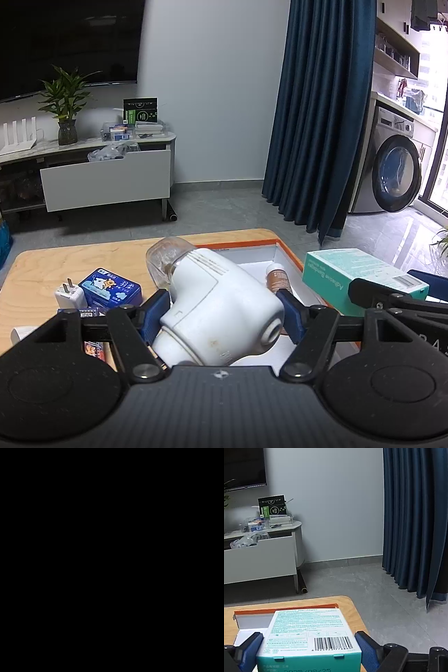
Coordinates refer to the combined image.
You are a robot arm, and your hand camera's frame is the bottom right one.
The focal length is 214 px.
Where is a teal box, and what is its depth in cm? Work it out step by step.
Location: (309, 650)
Edge pixels: (259, 651), (360, 649)
Apparent size = √((360 - 259)² + (651 - 649)²) = 101 px
Real size ≈ 5.9 cm
Depth = focal length × real size / apparent size = 214 × 5.9 / 101 = 12.5 cm
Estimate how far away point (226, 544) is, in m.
1.236
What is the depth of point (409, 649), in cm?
86.4
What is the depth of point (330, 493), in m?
1.512
